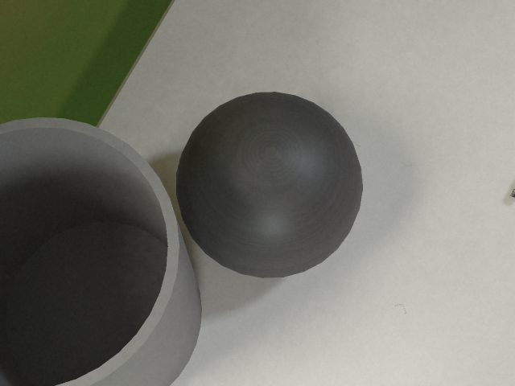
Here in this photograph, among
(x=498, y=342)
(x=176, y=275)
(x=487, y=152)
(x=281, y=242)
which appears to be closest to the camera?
(x=176, y=275)

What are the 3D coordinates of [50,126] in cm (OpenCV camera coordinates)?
(-5.7, -1.8, 21.9)

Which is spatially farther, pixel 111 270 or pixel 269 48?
pixel 269 48

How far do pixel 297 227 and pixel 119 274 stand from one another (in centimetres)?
8.4

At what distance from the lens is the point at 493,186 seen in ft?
1.053

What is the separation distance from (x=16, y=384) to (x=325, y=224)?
4.48 inches

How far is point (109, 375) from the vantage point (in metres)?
0.199

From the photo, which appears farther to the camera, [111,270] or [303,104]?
[111,270]

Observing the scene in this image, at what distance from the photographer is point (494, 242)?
314 mm

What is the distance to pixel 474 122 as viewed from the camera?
329 millimetres

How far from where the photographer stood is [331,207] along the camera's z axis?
0.852 ft

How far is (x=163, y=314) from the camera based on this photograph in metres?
0.205

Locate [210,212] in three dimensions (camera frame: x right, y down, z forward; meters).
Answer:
(-0.015, 0.006, 0.260)

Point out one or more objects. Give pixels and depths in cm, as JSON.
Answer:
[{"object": "ball", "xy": [269, 184], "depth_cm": 25.2}]

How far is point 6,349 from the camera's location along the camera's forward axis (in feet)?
0.950

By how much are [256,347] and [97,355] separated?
5.9 centimetres

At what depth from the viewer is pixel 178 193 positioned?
0.905 feet

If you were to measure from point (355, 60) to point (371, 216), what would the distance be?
0.069 meters
